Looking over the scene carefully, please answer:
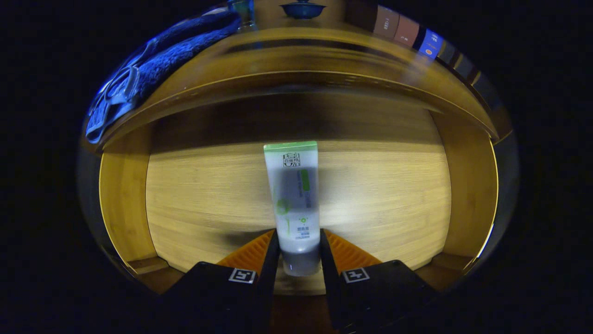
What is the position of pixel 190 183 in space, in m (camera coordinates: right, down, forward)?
(-0.131, 0.015, 0.147)

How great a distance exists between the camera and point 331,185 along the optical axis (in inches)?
5.87

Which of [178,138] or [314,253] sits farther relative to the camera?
[178,138]

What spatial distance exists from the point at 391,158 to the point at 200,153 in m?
0.23

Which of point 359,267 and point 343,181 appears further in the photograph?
point 343,181

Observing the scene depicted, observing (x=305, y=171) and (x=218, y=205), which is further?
(x=218, y=205)

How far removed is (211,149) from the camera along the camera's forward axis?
152 millimetres

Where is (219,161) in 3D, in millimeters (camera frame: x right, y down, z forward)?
(-89, -15, 151)

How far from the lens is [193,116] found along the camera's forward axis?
0.514 ft

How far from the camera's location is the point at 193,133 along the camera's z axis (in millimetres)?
154

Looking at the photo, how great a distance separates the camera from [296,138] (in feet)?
0.51

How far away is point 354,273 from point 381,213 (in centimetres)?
10.5

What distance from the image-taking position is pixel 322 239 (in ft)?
0.40

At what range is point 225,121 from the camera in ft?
0.51

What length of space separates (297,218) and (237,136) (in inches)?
4.63

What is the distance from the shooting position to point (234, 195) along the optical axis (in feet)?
0.48

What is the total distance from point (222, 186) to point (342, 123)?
153mm

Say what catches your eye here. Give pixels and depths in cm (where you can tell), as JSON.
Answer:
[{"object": "open wooden drawer", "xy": [370, 195], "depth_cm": 14.9}, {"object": "wooden countertop", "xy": [324, 51]}, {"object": "blue towel", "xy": [157, 69]}]
